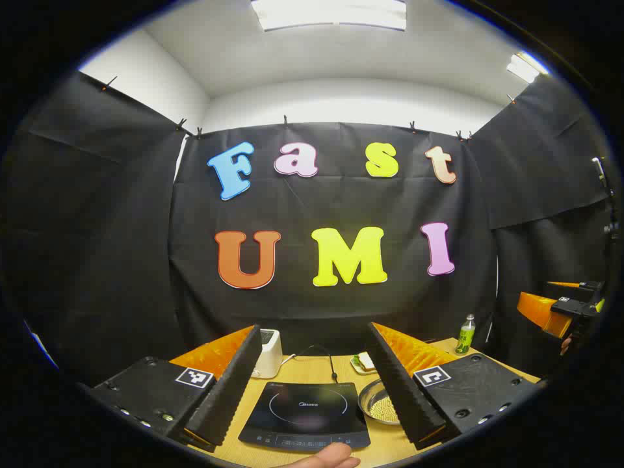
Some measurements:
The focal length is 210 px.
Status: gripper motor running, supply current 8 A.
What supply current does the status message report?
The reported supply current is 8 A.

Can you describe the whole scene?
A fisheye view looks past two gripper jaws at a light-coloured table holding a black cooktop, a white appliance, a pan-like container and a bottle. Black curtains surround the table, and large colourful letters hang on the one at the back. Part of a hand is visible at the bottom, and another orange and black device is on the right.

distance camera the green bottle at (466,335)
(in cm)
roughly 51.6 centimeters

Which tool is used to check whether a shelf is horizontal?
A spirit level

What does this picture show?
A gripper with two dark and orange jaws is held over a table with a cooktop, in front of a dark curtain with colourful letters on it.

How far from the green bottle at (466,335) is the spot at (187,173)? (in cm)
roughly 157.2 centimeters

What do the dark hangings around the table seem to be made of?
Black fabric

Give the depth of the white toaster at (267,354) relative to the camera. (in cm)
roughly 53.9 centimeters

